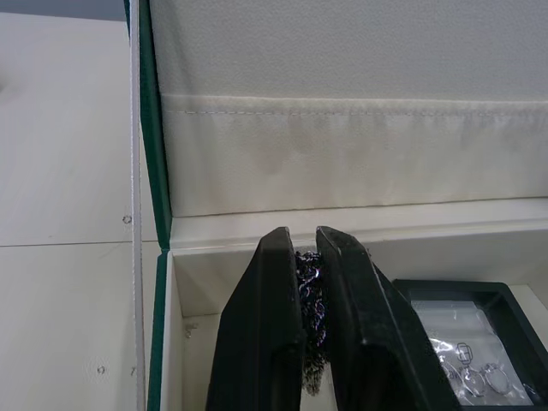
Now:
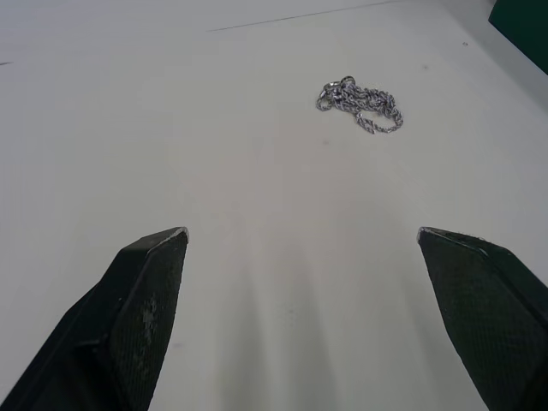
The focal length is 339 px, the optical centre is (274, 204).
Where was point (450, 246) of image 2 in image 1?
on the gripper
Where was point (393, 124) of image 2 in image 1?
out of view
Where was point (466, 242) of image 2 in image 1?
on the gripper
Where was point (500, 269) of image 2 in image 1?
on the gripper
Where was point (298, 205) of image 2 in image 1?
out of view
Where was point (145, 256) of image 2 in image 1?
on the gripper
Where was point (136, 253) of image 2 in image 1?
on the gripper
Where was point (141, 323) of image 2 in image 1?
on the gripper
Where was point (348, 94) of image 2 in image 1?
out of view
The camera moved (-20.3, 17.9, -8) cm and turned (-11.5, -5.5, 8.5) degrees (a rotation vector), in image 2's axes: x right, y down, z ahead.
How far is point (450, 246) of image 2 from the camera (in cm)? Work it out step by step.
Match in image 1: it moves with the camera, so can't triangulate
Depth by eye ~ 8.3 cm
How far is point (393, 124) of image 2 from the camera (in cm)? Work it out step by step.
Match in image 1: out of view, so can't triangulate
Depth by eye ~ 21.4 cm
